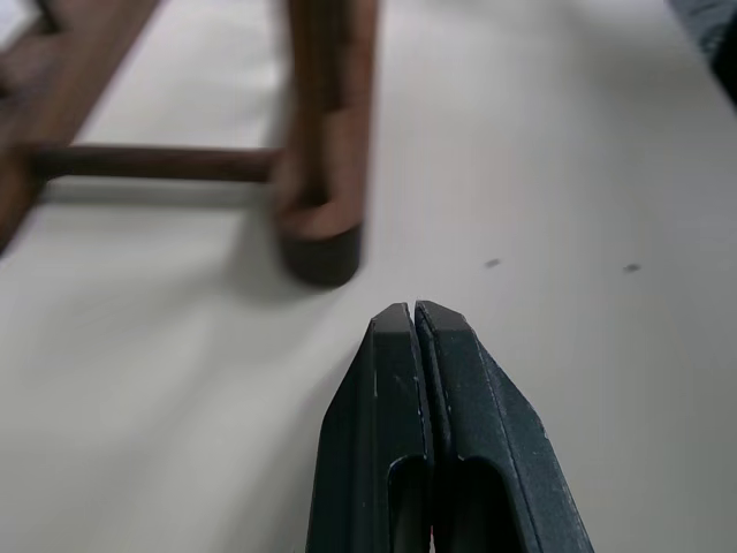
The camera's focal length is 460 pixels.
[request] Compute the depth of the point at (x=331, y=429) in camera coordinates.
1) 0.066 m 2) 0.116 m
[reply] 1
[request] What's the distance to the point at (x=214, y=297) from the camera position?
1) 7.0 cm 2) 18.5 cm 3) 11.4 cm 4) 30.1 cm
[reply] 3
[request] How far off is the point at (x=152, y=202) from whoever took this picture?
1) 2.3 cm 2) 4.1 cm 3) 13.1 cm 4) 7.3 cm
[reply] 3
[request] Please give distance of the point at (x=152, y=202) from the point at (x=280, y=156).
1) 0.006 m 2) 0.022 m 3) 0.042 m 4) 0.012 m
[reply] 3
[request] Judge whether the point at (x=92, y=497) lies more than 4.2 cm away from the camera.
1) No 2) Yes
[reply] 2
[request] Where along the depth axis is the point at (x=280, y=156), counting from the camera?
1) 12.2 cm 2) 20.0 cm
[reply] 1
